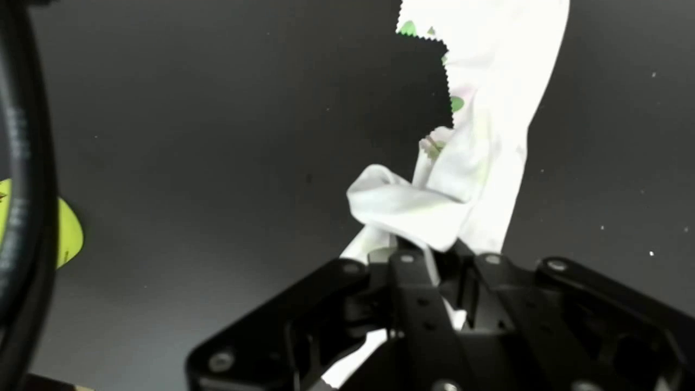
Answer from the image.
**Question:** Could you figure out which of the spot at column 351, row 105 and the spot at column 394, row 213 is farther away?
**Answer:** The spot at column 351, row 105

**Question:** Could you figure out which of the spot at column 215, row 55 and the spot at column 433, row 235 is farther away?
**Answer:** The spot at column 215, row 55

**Question:** Could you figure out which of the spot at column 427, row 52 and the spot at column 75, row 263 is farther away?
**Answer:** The spot at column 75, row 263

**Question:** What distance is the spot at column 116, row 31 from the camera at?
**Answer:** 26 cm

